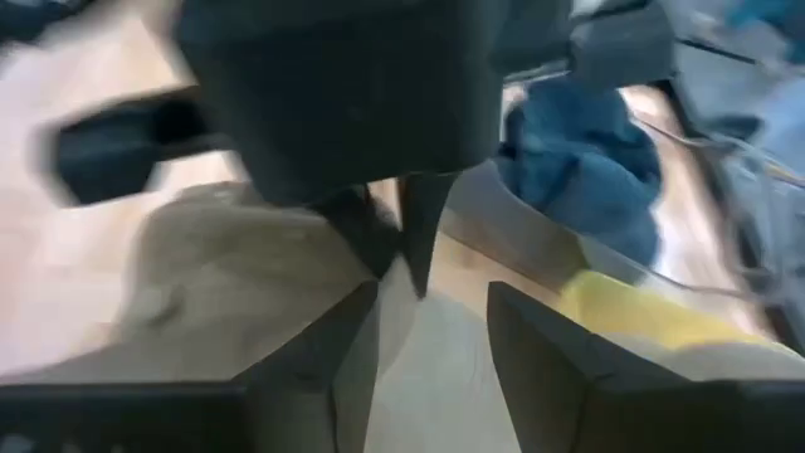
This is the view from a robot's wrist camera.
Q1. my fingertips and the hat seen at x=428, y=370, less than 31 centimetres apart? (yes/no)
A1. yes

